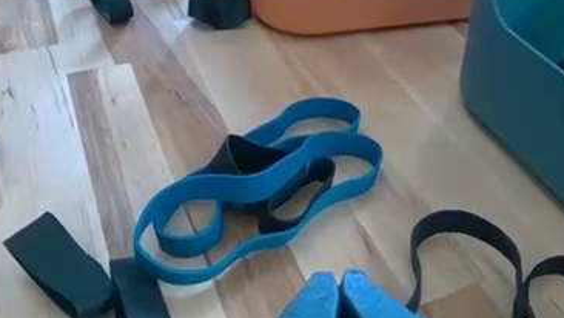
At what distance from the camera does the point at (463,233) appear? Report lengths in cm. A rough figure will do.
roughly 27 cm
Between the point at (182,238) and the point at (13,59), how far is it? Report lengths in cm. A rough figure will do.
roughly 22 cm
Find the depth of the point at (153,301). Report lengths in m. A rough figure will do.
roughly 0.22 m
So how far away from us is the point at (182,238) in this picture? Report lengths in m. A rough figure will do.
roughly 0.24 m
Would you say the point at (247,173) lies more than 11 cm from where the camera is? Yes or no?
yes
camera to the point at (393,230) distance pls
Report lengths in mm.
roughly 271 mm
